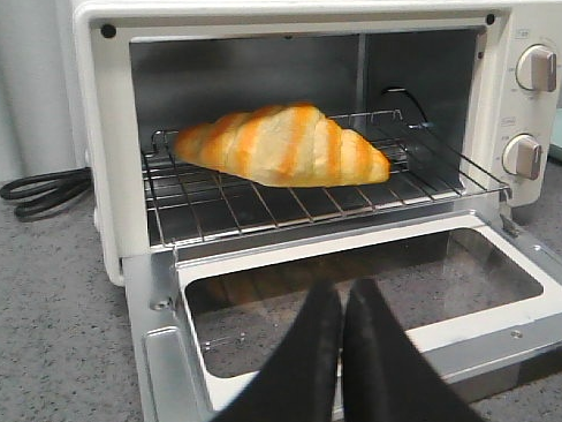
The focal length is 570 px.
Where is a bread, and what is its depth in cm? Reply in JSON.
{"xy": [291, 145], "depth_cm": 37.2}
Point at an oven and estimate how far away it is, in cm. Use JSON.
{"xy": [440, 68], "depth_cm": 49.3}
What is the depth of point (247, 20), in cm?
33.9
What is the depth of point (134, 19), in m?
0.309
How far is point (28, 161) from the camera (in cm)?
61.5
